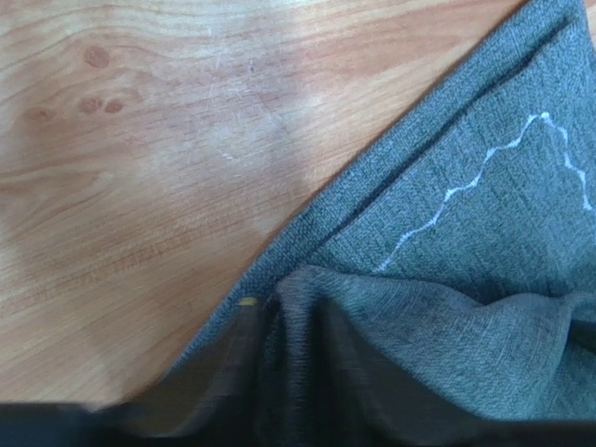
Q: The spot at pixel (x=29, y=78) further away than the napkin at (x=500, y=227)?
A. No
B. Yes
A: A
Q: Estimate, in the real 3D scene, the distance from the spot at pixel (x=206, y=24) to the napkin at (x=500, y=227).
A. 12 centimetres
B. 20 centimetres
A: A
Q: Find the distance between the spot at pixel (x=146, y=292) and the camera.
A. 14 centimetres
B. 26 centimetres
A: A
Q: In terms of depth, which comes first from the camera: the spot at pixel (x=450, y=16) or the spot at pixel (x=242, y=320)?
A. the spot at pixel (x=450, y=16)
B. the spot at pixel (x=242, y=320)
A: B
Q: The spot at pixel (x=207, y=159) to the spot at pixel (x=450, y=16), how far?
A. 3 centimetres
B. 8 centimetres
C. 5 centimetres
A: B
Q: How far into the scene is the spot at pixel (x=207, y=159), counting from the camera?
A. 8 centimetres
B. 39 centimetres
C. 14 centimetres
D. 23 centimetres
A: C
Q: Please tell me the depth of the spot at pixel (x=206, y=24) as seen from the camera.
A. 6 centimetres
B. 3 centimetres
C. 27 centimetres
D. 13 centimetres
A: D
